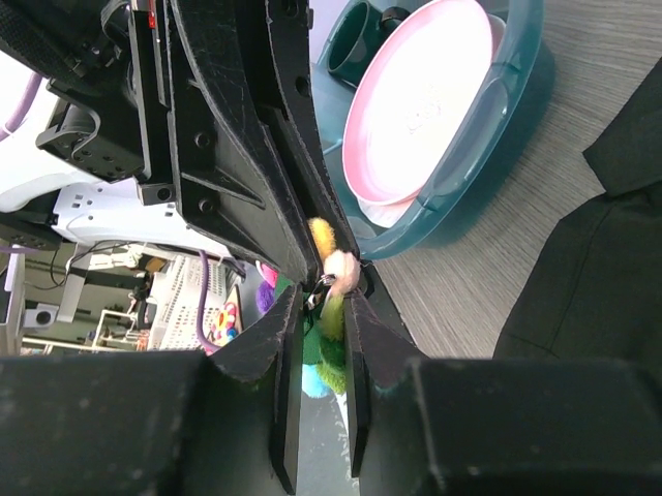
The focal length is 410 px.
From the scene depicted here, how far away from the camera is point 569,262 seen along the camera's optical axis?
0.824 ft

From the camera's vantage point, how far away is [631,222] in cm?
22.4

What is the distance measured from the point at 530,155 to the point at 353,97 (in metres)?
0.256

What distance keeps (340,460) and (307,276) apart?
0.339 meters

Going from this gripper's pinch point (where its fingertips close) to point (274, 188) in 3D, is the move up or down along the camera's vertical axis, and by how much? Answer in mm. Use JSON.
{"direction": "up", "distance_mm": 40}

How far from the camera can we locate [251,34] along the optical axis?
16.7cm

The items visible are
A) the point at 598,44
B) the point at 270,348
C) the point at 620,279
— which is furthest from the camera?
the point at 598,44

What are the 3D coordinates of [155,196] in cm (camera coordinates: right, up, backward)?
(-8.2, 2.4, -18.8)

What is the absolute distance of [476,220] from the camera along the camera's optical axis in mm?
347

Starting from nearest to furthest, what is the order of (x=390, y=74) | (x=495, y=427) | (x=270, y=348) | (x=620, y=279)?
(x=495, y=427), (x=270, y=348), (x=620, y=279), (x=390, y=74)

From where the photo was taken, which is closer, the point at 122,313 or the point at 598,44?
the point at 598,44

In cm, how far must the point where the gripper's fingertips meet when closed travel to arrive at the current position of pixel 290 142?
6.3

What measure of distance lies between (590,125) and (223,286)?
0.744 meters

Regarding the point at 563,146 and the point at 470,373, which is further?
the point at 563,146

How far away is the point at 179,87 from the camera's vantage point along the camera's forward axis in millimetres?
163

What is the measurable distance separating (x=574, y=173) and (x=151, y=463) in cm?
31.9

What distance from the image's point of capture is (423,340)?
1.196ft

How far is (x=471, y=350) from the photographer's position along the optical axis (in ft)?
1.042

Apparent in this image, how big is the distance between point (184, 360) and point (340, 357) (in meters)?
0.117

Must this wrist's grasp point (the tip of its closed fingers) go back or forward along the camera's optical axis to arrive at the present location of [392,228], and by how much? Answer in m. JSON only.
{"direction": "forward", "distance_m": 0.161}

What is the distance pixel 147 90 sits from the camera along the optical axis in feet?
0.569

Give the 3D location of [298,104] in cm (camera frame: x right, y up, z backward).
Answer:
(-1.4, 5.9, -16.8)

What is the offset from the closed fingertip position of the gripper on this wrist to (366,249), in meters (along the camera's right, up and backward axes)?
(0.031, 0.016, -0.184)

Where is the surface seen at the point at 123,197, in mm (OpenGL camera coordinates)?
(-233, 55, -448)

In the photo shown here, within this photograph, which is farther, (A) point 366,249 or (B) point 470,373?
(A) point 366,249

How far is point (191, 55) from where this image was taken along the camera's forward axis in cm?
14.6

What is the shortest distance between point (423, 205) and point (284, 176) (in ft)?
0.518
